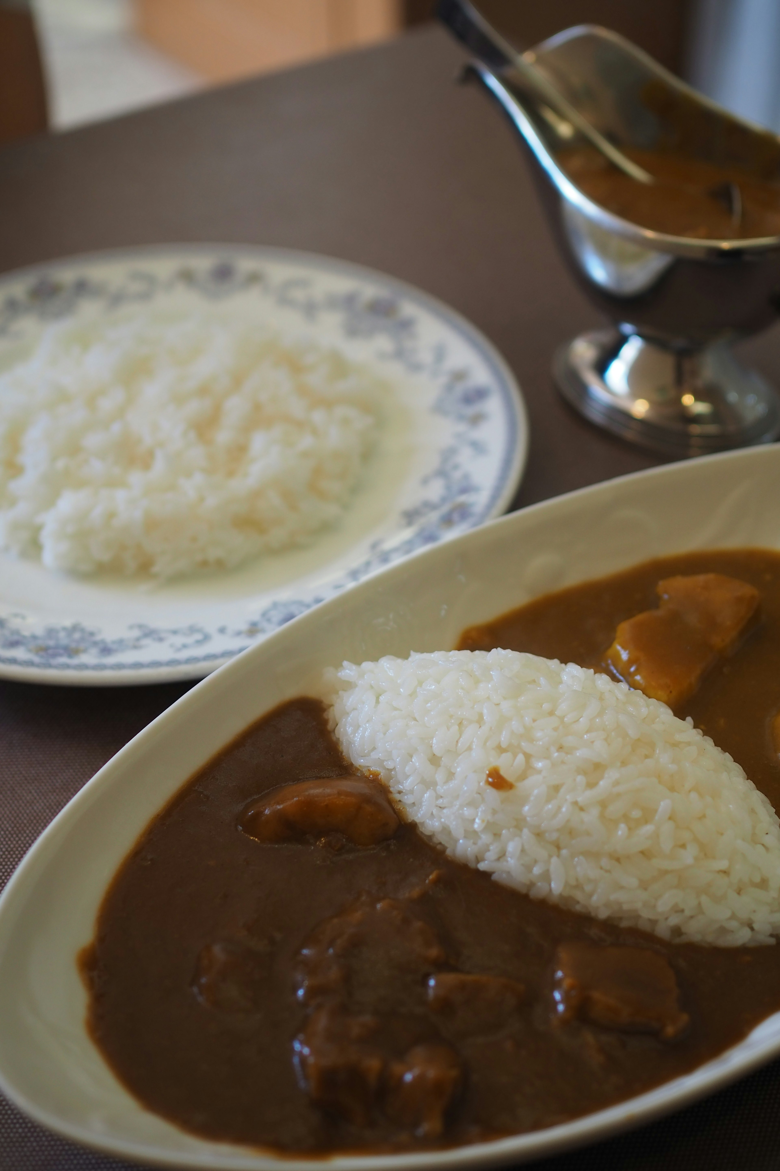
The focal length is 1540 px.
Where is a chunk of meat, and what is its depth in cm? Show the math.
Pixel: (322, 812)
Edge pixels: (241, 815), (393, 809)
Apparent size = sqrt((393 - 241)^2 + (815 - 809)^2) = 152 px
Physical size: about 3.7 cm
Distance = focal length * physical size / apparent size = 1540 * 3.7 / 152 = 37.5 cm
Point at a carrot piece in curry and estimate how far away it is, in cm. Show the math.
Pixel: (682, 635)
Edge pixels: (625, 680), (746, 583)
Apparent size = sqrt((746 - 625)^2 + (680 - 583)^2) = 155 px
Physical size: about 4.4 cm
Distance = focal length * physical size / apparent size = 1540 * 4.4 / 155 = 43.7 cm
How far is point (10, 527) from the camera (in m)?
0.510
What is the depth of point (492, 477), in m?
0.521
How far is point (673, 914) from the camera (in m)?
0.370
